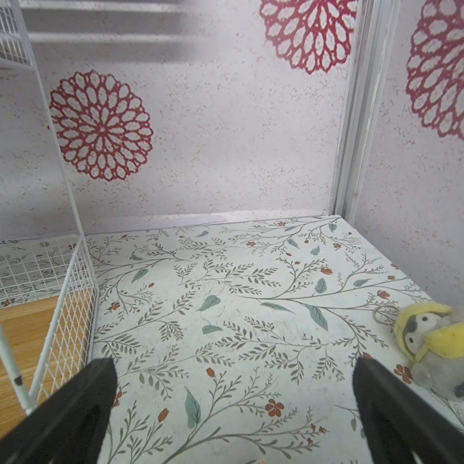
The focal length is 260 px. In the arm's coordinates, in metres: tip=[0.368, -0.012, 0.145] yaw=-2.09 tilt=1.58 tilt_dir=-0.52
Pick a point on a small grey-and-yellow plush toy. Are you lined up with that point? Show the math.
Small grey-and-yellow plush toy: at (444, 350)
Where the gripper would land if lowered straight down: below the picture
Offset right in the picture ≈ 0.167 m
Offset up in the picture ≈ 0.085 m
Picture right, in the arm's axes = (cos(yaw), sin(yaw)) = (cos(-2.09), sin(-2.09)) = (-0.496, -0.868)
Picture up, in the arm's axes = (-sin(yaw), cos(yaw)) = (0.868, -0.496)
Move = offset right * picture right + offset up * picture up = 0.167 * (-0.496, -0.868) + 0.085 * (0.868, -0.496) = (-0.009, -0.187) m
Goal = tip + move = (0.368, -0.012) + (-0.009, -0.187) = (0.359, -0.199) m
Length of the move = sqrt((-0.009)^2 + (-0.187)^2) = 0.187 m
Lined up (within 0.02 m)? 0.187 >= 0.02, so no
